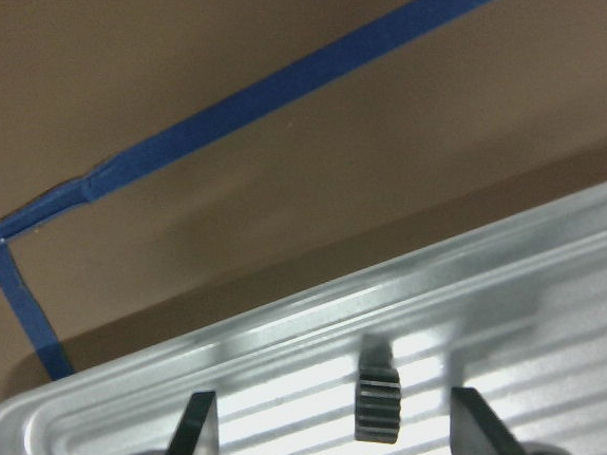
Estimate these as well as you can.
Operator: Quick one: depth of pixel (145, 23)?
Robot: 5.9 inches.
Operator: Calculate the distance from pixel (368, 29) to pixel (176, 124).
Robot: 2.5 inches.
Operator: Find the depth of pixel (62, 96).
Robot: 6.1 inches.
Operator: Depth estimate for pixel (475, 187), please.
Robot: 5.7 inches.
Operator: How far is it from pixel (62, 96) over to pixel (475, 187)?
Robot: 5.2 inches.
Operator: How much distance separates the camera from pixel (516, 155)?
Robot: 5.6 inches.
